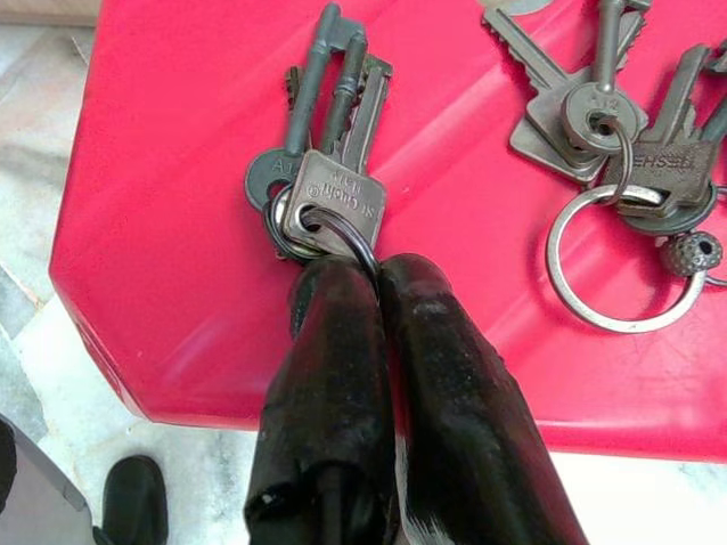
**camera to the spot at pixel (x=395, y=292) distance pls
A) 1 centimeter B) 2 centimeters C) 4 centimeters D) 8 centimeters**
D

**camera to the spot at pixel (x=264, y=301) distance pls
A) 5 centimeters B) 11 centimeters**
B

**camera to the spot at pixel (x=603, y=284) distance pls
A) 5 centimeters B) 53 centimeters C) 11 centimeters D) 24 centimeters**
C

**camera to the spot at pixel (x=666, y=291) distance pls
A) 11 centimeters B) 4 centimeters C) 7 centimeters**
A

